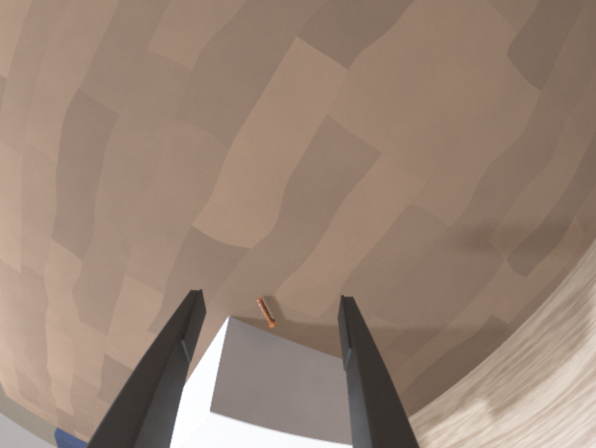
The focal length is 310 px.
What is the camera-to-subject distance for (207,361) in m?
0.230

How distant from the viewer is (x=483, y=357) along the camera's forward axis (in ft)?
0.905

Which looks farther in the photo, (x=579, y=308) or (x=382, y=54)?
(x=579, y=308)

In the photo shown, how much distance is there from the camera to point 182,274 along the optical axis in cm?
21.6

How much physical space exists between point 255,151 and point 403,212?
0.101 m

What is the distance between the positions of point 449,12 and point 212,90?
0.145m

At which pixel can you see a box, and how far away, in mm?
(263,403), 183 mm

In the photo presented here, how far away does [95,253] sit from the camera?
0.681 ft

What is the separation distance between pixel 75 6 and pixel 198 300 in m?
0.194

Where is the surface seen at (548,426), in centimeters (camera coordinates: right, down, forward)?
(40.8, 32.7, 31.9)

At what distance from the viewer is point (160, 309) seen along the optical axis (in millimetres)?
232

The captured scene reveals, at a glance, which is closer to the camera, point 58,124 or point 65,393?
point 58,124

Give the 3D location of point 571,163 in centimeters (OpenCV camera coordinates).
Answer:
(21.6, -4.8, 17.9)

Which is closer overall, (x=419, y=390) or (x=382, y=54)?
(x=382, y=54)

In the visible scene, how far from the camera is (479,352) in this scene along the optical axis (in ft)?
0.889

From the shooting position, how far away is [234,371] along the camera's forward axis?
0.634 ft

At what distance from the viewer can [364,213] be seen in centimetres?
19.7

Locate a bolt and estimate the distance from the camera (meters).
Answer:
(266, 313), 0.228 meters

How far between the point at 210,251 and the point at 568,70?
0.291m
